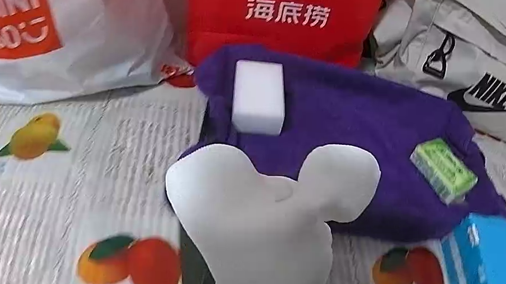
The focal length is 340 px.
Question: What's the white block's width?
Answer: My estimate is 0.051 m.

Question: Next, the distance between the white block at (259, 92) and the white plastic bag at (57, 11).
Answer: It comes to 0.210 m.

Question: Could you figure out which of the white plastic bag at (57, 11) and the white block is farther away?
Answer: Farther: the white block

